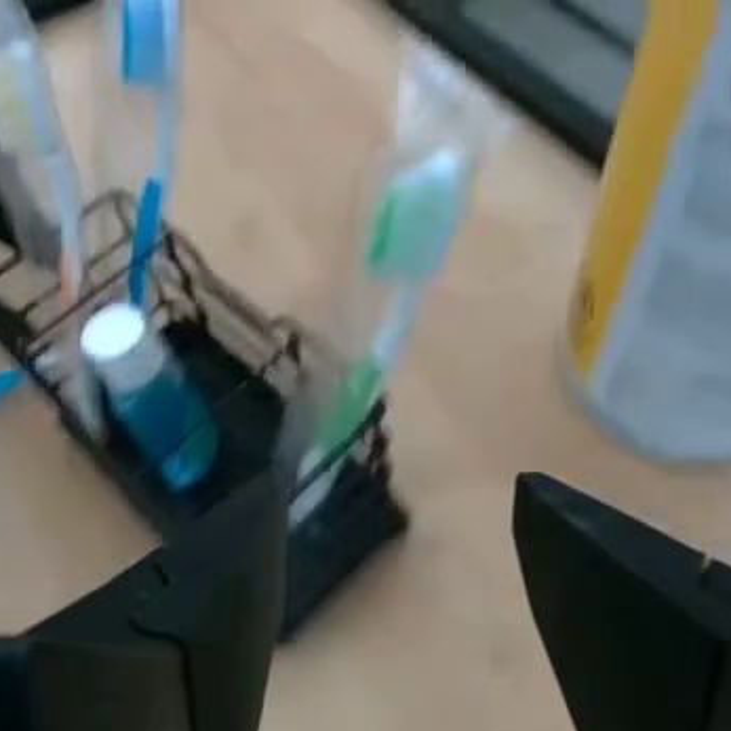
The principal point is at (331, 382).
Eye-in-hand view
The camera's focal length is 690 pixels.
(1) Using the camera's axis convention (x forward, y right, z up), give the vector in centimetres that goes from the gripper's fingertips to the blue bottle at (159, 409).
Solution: (14.3, -7.5, 0.9)
